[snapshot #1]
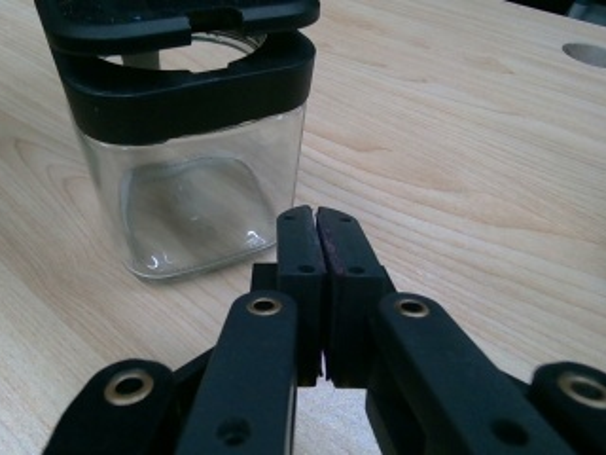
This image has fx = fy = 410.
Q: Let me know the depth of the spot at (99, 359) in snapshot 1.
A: approx. 13.3 centimetres
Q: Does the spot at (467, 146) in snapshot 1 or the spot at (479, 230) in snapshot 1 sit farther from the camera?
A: the spot at (467, 146) in snapshot 1
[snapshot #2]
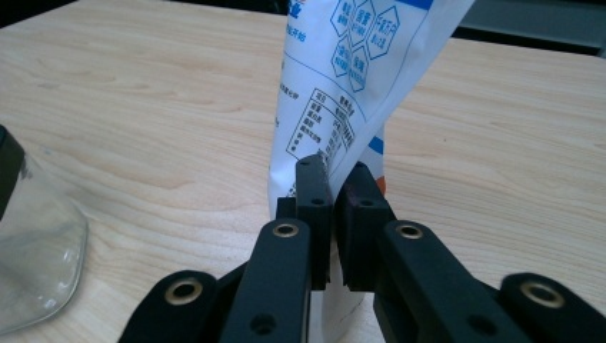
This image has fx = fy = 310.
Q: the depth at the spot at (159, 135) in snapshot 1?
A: approx. 11.2 centimetres
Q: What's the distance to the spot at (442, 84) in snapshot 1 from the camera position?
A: approx. 29.6 centimetres
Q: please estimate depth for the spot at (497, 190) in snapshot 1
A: approx. 21.8 centimetres
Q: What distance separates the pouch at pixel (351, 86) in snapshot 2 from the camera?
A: approx. 9.6 centimetres
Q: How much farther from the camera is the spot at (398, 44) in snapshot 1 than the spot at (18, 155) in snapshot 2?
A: 18.7 centimetres
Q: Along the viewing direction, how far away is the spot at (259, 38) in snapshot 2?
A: approx. 40.9 centimetres
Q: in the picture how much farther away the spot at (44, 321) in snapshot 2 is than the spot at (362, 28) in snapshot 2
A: approx. 7.7 centimetres
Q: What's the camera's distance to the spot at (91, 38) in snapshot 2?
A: approx. 43.2 centimetres
